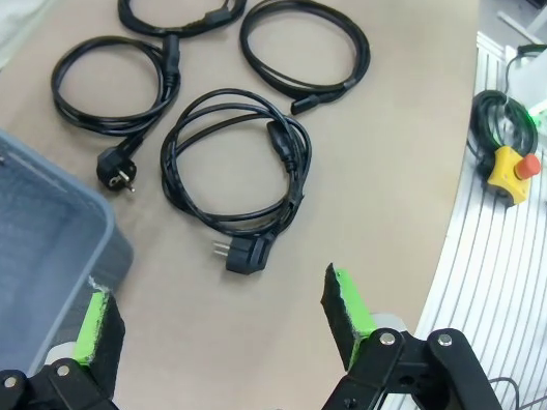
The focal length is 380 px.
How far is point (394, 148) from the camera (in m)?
0.41
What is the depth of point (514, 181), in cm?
51.1
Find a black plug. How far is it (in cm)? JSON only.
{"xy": [247, 253], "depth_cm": 34.0}
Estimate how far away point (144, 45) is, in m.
0.43
